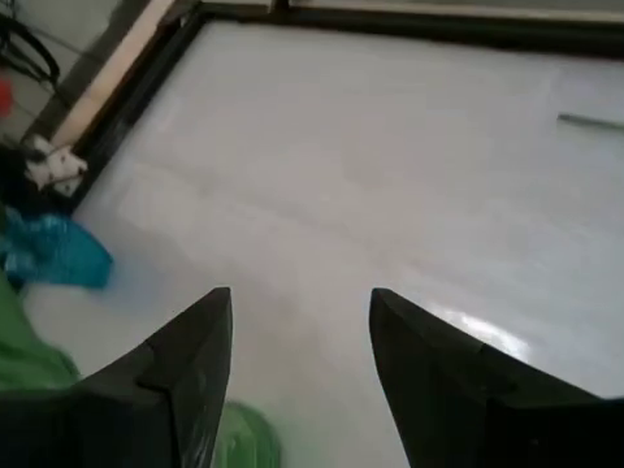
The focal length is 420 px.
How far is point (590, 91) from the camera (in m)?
0.331
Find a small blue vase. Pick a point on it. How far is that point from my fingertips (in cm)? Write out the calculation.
Where the fingertips would meet: at (305, 311), depth: about 10.9 cm
Small blue vase: at (51, 252), depth: about 44.3 cm
Ahead = object depth - fingertip depth = 44.3 - 10.9 = 33.4 cm
Right of the fingertips: about -23.5 cm
Down from the fingertips: about -0.4 cm
Distance = sqrt(ahead^2 + right^2 + down^2) = sqrt(33.4^2 + (-23.5)^2 + (-0.4)^2) = 40.8 cm
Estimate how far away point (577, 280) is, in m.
0.284
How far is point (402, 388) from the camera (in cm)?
8.6
